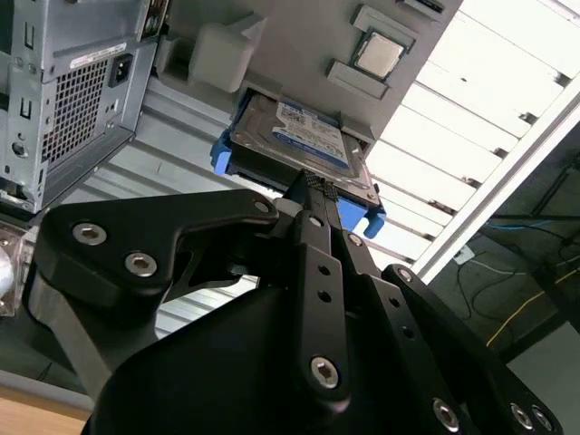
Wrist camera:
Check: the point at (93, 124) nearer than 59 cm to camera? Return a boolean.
true
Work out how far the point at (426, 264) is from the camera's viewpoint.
44.7 cm
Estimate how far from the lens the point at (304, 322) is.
7.2 cm
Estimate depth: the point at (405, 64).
31.7 cm
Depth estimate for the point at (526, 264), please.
140.8 cm
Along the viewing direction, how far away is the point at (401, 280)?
11.4 cm
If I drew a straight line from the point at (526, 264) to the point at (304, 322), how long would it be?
164.4 cm
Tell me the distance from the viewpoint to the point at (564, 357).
151.4 cm
